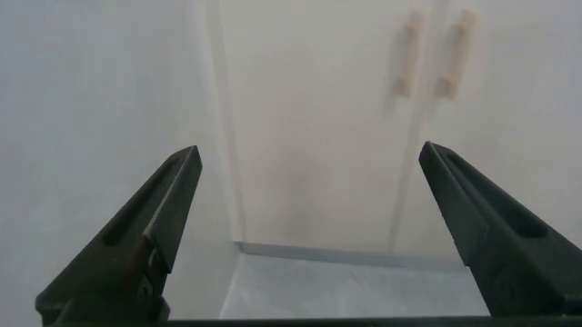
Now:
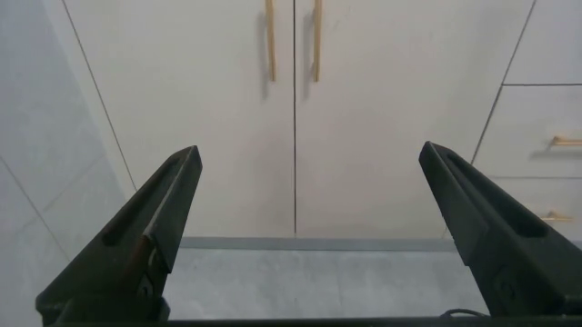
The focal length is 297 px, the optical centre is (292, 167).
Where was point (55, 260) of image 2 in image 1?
[181, 262]
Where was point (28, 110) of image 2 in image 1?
[177, 119]
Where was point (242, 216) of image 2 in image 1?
[336, 228]
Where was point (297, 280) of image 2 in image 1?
[386, 295]
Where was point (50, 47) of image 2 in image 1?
[193, 61]
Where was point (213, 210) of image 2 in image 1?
[309, 221]
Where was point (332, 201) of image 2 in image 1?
[431, 217]
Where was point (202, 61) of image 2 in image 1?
[331, 76]
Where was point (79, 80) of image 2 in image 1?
[208, 91]
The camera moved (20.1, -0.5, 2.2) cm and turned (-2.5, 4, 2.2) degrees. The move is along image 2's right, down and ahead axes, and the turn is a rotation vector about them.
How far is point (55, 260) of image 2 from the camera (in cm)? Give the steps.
Same point in image 1: (181, 262)
Lens distortion: too large to triangulate
Depth by eye ≈ 55.7 cm
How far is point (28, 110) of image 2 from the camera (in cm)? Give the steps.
Same point in image 1: (177, 119)
Lens distortion: too large to triangulate
Depth by eye ≈ 49.4 cm
